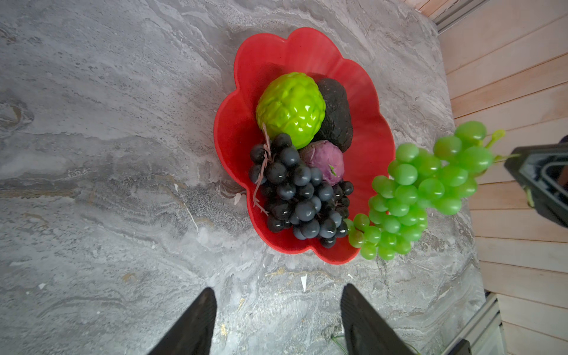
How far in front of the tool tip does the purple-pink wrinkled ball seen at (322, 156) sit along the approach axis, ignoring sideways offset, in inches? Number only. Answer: 5.8
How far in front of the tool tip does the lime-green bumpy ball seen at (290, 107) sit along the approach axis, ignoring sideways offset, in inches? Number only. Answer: 5.4
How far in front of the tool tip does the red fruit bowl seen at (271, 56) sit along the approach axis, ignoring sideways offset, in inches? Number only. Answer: 7.5
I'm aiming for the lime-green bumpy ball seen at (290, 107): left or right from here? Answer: right
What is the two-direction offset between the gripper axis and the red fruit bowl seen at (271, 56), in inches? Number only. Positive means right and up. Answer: (-0.2, 4.2)
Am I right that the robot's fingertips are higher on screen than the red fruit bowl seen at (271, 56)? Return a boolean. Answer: False
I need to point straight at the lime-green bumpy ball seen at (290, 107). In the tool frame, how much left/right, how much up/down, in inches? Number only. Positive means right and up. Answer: (0.6, 2.5)
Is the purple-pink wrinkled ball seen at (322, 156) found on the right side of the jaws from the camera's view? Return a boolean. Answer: True
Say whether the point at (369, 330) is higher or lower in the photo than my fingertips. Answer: Lower
